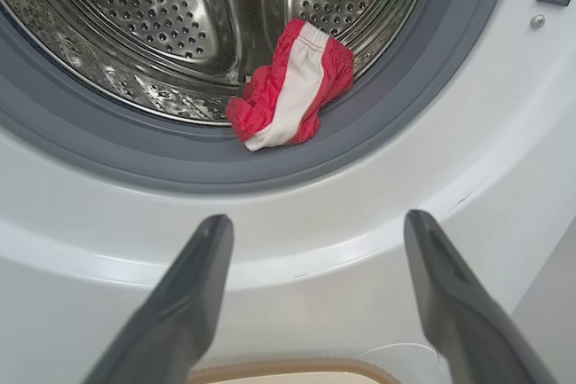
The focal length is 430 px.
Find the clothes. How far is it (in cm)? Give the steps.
Pixel: (291, 97)
Edges: (249, 149), (332, 37)
Span in pixels = √((332 − 249)² + (149 − 37)²) = 139 px
True span ≈ 10.5 cm
Depth = focal length × true span ÷ span in pixels = 430 × 10.5 ÷ 139 = 32.5 cm
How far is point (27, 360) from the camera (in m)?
0.346
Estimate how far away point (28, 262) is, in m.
0.286
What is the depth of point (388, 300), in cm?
37.3
